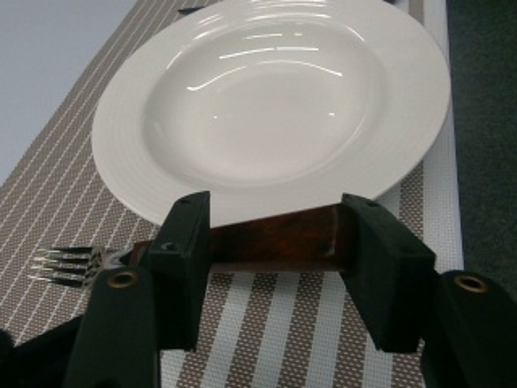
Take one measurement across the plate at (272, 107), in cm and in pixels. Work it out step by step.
Real span ≈ 20.4 cm
Opposite edges: (96, 113), (445, 113)
Span in pixels = 445 − 96 = 349 px
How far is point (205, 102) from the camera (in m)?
0.26
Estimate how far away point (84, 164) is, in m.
0.26
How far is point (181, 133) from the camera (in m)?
0.24
